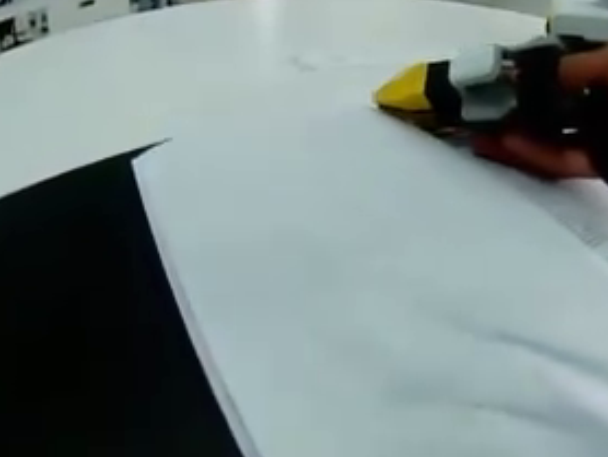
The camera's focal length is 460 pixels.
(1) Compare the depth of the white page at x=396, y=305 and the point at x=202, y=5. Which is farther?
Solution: point at x=202, y=5
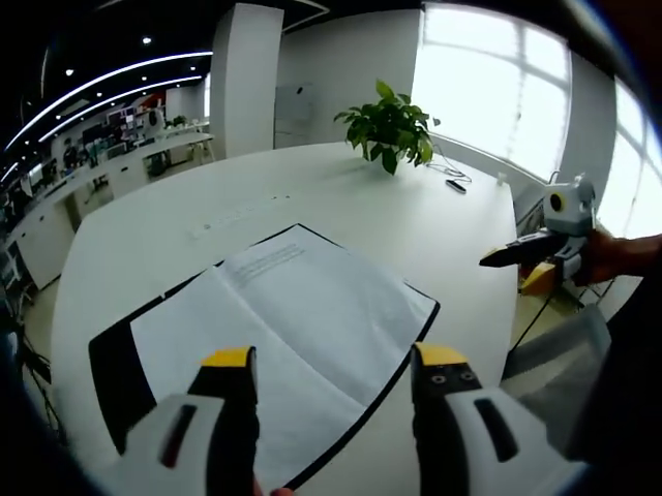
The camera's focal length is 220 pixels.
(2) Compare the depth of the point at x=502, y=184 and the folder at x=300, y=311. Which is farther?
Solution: point at x=502, y=184
